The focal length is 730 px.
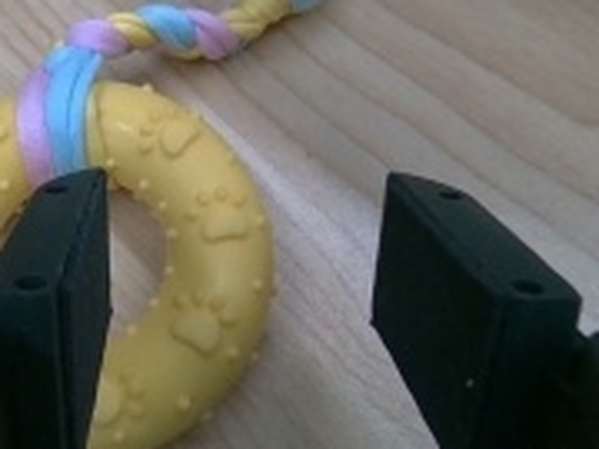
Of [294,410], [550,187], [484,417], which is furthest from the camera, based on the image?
[550,187]

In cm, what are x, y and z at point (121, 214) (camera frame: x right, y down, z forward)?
(-3.5, -0.2, 14.0)

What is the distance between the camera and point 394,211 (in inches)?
3.89

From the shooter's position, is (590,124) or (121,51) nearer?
(121,51)

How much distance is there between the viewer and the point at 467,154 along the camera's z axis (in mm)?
151

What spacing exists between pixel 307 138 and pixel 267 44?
0.079ft

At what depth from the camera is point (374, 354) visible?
0.444 feet

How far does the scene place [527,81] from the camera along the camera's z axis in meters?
0.16

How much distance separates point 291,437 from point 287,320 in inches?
0.81

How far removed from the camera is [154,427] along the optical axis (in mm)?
113

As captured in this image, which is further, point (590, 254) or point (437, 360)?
point (590, 254)

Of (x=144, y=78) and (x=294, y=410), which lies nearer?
(x=294, y=410)

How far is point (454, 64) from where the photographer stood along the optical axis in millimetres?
159

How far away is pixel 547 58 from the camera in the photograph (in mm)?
161

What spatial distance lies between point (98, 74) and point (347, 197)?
0.05 meters

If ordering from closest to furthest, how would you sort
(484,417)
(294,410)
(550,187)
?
(484,417)
(294,410)
(550,187)

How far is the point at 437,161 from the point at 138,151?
0.201 feet

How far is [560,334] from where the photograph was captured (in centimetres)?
7.6

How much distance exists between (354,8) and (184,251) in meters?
0.07

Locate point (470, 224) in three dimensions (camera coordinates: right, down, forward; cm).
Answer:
(2.0, 0.0, 8.9)

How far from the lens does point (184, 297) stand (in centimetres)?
11.6

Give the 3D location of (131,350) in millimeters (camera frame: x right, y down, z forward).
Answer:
(-27, 20, 114)

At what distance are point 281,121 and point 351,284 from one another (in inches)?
1.45
